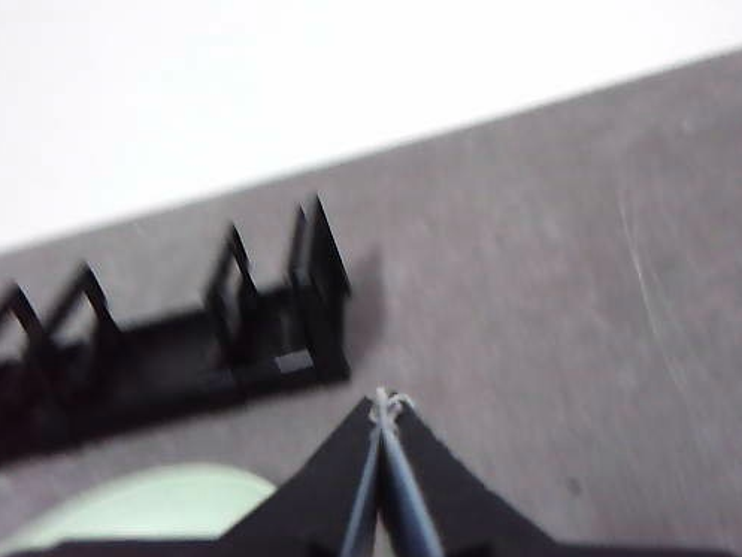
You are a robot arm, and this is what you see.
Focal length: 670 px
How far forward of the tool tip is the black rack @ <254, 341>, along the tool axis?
30.9 cm

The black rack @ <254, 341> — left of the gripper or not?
yes

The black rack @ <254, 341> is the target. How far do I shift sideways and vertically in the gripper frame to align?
left 9.3 cm; down 13.6 cm

